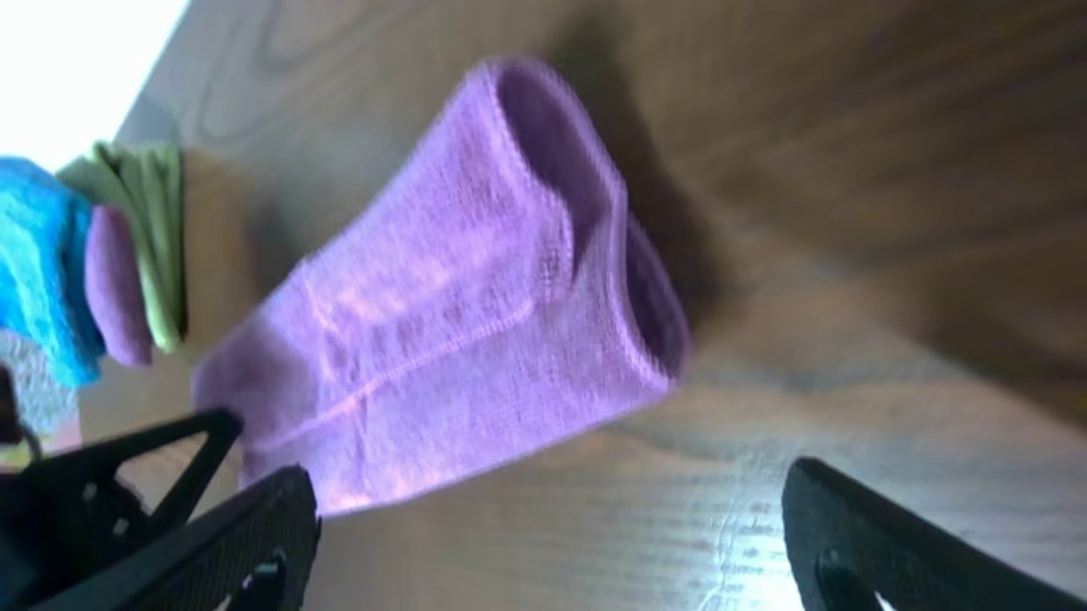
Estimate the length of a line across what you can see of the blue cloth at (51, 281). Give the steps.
Real span ≈ 15.3 cm
Edges: (51, 175), (51, 372)
Span in pixels = 372 − 175 = 197 px
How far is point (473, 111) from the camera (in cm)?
15.2
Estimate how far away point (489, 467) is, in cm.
20.8
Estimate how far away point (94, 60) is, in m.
0.502
